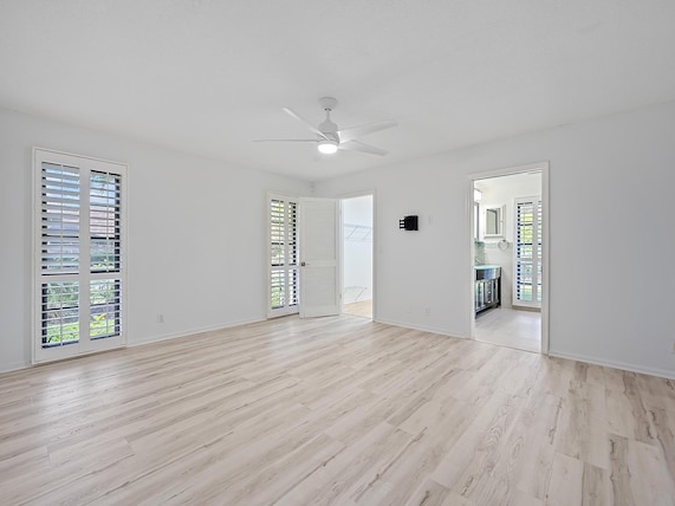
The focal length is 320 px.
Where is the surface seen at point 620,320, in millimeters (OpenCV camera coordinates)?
(2802, 674, 3114)

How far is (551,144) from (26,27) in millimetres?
4526

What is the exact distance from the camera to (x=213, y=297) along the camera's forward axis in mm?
4754

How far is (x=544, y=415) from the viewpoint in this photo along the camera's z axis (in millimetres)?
2247

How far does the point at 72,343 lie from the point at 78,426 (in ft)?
5.63

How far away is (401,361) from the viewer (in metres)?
3.37

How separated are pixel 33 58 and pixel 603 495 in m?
4.35

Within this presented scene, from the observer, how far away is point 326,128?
2833 mm

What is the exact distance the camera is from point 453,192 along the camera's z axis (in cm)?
431

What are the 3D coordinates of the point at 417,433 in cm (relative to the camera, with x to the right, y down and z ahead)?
(52, 116, 205)

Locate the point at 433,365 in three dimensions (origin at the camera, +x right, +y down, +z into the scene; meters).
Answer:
(0.97, 1.14, 3.22)

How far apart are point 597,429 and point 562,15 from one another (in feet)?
8.44

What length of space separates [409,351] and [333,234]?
2.69 meters

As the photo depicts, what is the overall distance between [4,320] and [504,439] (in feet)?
14.5

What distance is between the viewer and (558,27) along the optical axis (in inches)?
75.8

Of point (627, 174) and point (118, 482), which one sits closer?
point (118, 482)

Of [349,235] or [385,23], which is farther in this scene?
[349,235]

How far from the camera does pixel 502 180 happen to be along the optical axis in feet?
21.0

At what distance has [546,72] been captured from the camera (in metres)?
2.39

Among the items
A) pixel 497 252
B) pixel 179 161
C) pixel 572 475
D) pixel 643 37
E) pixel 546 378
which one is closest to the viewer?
pixel 572 475

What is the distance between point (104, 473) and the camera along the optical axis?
5.69 ft

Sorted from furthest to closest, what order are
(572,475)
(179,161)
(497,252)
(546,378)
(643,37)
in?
(497,252) → (179,161) → (546,378) → (643,37) → (572,475)

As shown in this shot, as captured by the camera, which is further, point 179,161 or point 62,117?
point 179,161
